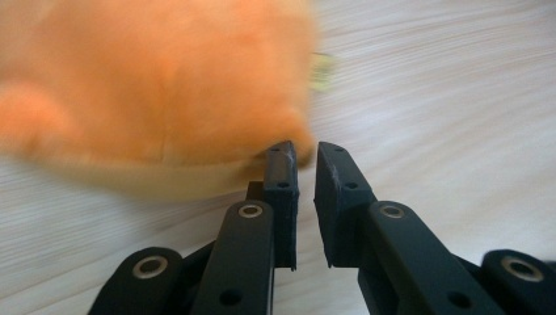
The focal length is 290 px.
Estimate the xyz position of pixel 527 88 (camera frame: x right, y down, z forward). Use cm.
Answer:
(16.7, -4.6, 18.9)

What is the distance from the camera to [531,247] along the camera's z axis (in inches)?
5.64

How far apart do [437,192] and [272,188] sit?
0.116 meters

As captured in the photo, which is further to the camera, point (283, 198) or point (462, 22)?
point (462, 22)

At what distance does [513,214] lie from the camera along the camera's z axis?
15.1 cm

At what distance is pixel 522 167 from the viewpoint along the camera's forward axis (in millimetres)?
163

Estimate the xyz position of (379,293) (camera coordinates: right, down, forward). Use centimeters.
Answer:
(2.4, 3.2, 6.6)

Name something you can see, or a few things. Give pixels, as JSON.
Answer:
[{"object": "orange plush toy", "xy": [158, 84]}]

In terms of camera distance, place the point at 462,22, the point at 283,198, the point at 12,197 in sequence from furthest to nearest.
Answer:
1. the point at 462,22
2. the point at 12,197
3. the point at 283,198

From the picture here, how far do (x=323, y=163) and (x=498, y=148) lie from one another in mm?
134

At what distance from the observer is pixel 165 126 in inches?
6.58

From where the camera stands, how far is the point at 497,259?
0.060 metres

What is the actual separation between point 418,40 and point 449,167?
0.102 metres

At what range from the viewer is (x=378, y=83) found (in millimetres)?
188

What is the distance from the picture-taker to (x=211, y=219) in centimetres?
14.4

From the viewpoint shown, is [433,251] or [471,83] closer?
[433,251]

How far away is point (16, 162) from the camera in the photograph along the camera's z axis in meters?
0.158

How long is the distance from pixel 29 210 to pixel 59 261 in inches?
1.36
